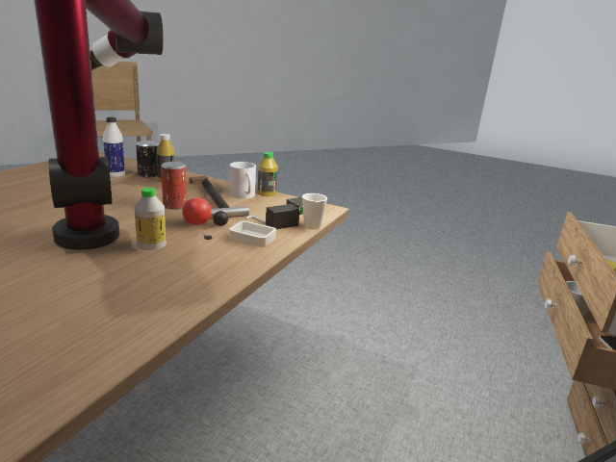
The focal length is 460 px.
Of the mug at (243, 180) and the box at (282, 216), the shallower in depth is the box.
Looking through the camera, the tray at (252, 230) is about 1.184 meters away.
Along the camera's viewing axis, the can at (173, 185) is 1.261 meters out.
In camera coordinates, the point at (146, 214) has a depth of 1.012 meters.
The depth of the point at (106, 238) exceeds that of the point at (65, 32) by 0.221 meters.
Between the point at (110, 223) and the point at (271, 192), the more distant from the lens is the point at (271, 192).
